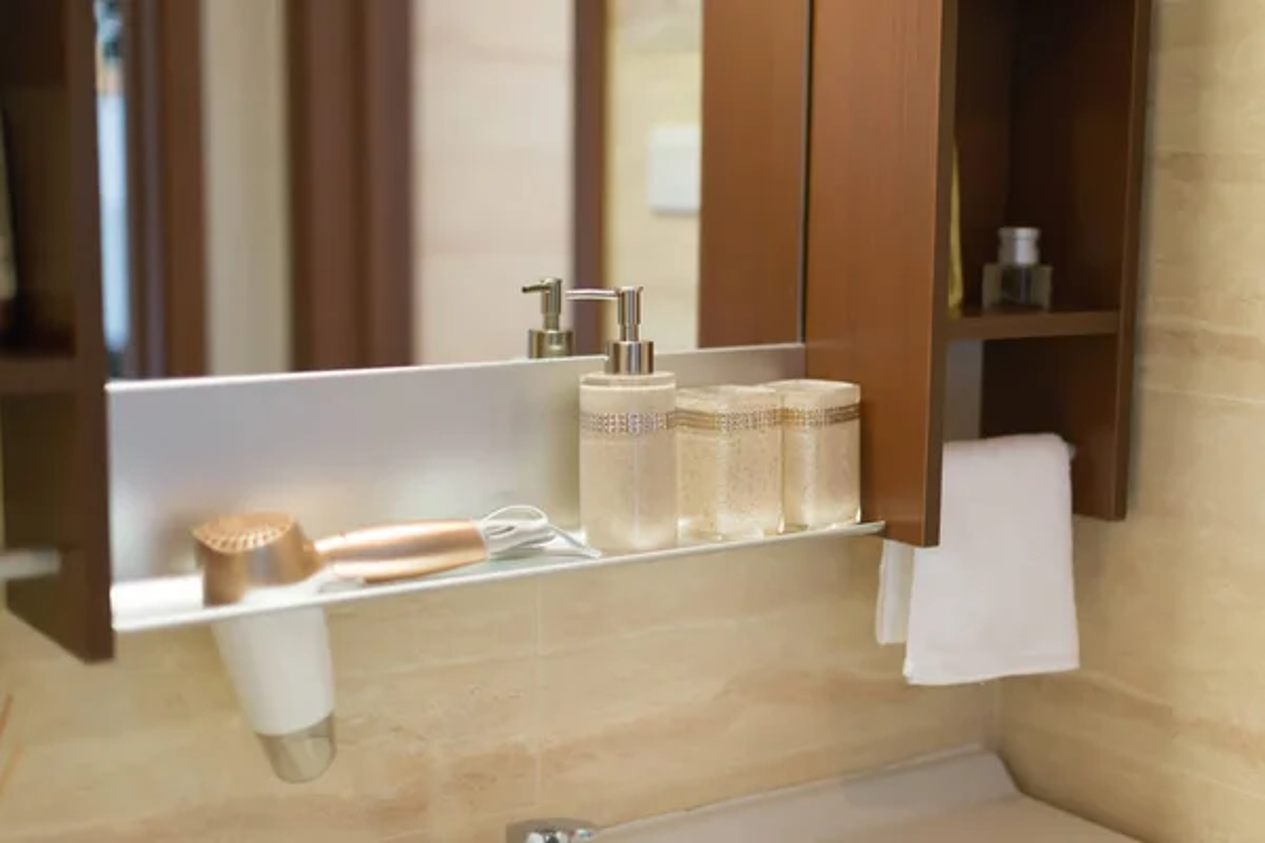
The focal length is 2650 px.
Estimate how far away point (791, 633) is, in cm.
251.8
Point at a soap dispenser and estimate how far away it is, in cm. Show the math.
Location: (627, 439)
Opposite edges: (623, 287), (631, 551)
Span in pixels = √((631 − 623)² + (551 − 287)²) = 264 px
Real span ≈ 22.0 cm
Depth = focal length × real span / span in pixels = 2650 × 22.0 / 264 = 220.8 cm
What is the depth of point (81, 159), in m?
1.891
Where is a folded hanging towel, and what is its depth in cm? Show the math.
Location: (996, 567)
Opposite edges: (972, 681), (1023, 437)
Span in pixels = √((1023 − 972)² + (681 − 437)²) = 249 px
Real span ≈ 23.2 cm
Depth = focal length × real span / span in pixels = 2650 × 23.2 / 249 = 246.9 cm
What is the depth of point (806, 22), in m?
2.398
